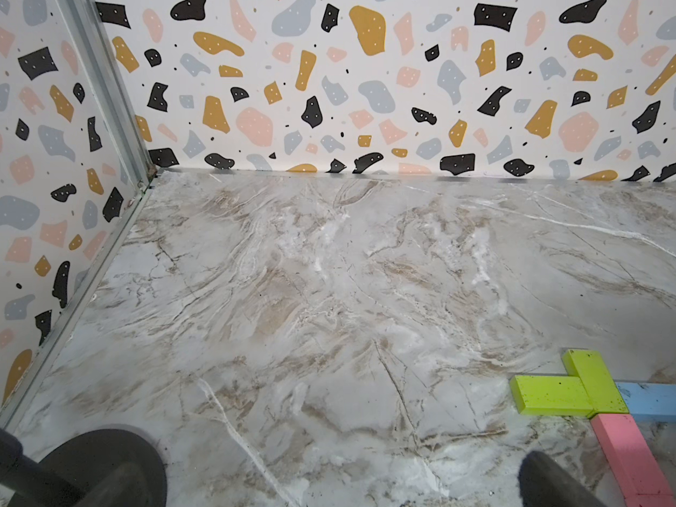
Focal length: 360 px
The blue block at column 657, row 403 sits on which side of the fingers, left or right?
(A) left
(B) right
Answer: B
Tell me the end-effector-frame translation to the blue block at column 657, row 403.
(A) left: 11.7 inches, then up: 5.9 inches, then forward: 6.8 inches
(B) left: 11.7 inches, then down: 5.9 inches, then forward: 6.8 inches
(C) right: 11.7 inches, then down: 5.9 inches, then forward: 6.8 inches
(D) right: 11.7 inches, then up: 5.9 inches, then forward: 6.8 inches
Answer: C
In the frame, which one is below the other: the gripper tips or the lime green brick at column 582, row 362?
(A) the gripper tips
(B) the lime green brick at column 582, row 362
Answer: A
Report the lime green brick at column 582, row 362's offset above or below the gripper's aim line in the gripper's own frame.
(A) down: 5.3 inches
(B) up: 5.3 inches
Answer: A
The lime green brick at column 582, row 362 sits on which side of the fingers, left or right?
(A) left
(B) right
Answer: B
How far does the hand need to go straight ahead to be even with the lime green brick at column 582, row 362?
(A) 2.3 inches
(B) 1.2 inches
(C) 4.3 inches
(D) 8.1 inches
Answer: D
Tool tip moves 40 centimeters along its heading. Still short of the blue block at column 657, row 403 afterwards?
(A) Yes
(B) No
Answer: B
